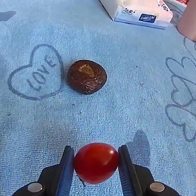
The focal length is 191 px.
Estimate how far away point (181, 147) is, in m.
0.186
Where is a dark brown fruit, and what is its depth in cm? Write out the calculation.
Pixel: (86, 77)
Edge pixels: (70, 65), (101, 87)
Size in the image = √((101 - 70)² + (87 - 65)²) = 38 px
Real size ≈ 3.8 cm
Depth = focal length · real size / size in the image = 191 · 3.8 / 38 = 19.1 cm
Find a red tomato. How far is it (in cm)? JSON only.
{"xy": [96, 162], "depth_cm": 11.3}
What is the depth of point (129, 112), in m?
0.195
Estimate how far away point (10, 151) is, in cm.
13.5
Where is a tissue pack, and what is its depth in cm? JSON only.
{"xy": [136, 5], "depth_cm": 28.9}
